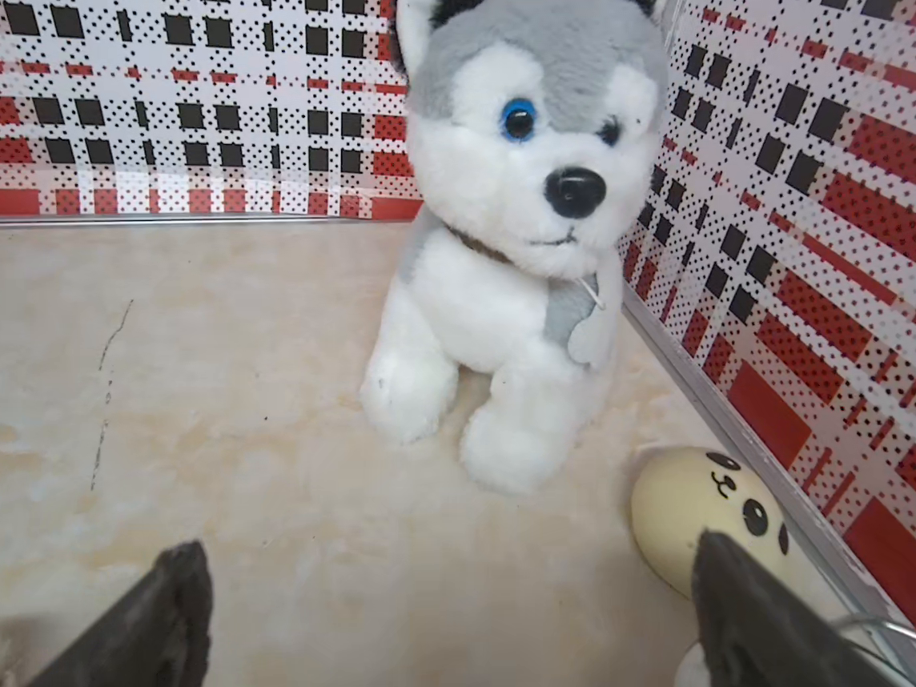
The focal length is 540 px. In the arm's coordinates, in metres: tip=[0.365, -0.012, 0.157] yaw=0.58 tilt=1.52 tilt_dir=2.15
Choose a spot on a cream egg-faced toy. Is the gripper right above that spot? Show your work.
Cream egg-faced toy: pixel (702, 509)
Going straight down, the gripper lands: below the image
Offset right in the image ~ 0.125 m
Offset up in the image ~ 0.106 m
Image right, in the arm's axes = (cos(yaw), sin(yaw)) = (cos(0.58), sin(0.58)) = (0.836, 0.548)
Image up, in the arm's axes = (-sin(yaw), cos(yaw)) = (-0.548, 0.836)
Move = offset right * image right + offset up * image up = 0.125 * (0.836, 0.548) + 0.106 * (-0.548, 0.836) = (0.046, 0.157) m
Goal = tip + move = (0.365, -0.012) + (0.046, 0.157) = (0.411, 0.145) m
Distance to move = sqrt(0.046**2 + 0.157**2) = 0.164 m
Lined up (within 0.02 m)? 0.164 >= 0.02, so no
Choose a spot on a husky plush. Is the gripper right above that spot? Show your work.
Husky plush: pixel (513, 219)
Going straight down, the gripper lands: below the image
Offset right in the image ~ 0.024 m
Offset up in the image ~ 0.134 m
Image right, in the arm's axes = (cos(yaw), sin(yaw)) = (cos(0.58), sin(0.58)) = (0.836, 0.548)
Image up, in the arm's axes = (-sin(yaw), cos(yaw)) = (-0.548, 0.836)
Move = offset right * image right + offset up * image up = 0.024 * (0.836, 0.548) + 0.134 * (-0.548, 0.836) = (-0.053, 0.125) m
Goal = tip + move = (0.365, -0.012) + (-0.053, 0.125) = (0.312, 0.113) m
Distance to move = sqrt((-0.053)**2 + 0.125**2) = 0.136 m
Lined up (within 0.02 m)? 0.136 >= 0.02, so no
